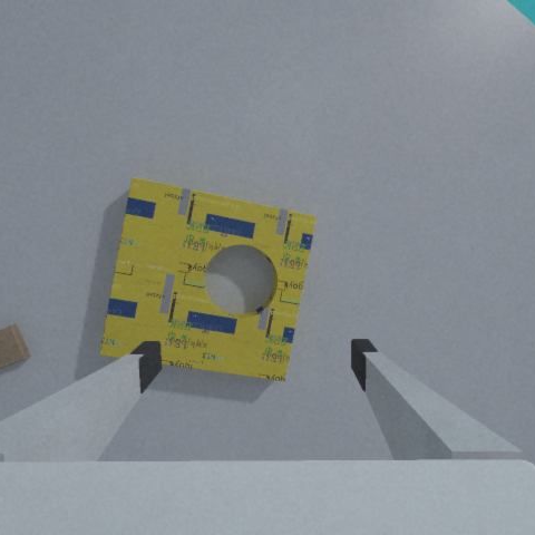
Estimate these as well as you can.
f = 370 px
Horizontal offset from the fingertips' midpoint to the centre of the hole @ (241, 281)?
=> 2.4 cm
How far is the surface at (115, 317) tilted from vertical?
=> 90 deg
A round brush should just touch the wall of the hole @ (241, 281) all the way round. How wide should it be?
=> 4.6 cm
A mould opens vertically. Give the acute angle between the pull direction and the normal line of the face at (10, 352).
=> 0 deg
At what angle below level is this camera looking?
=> 82 deg
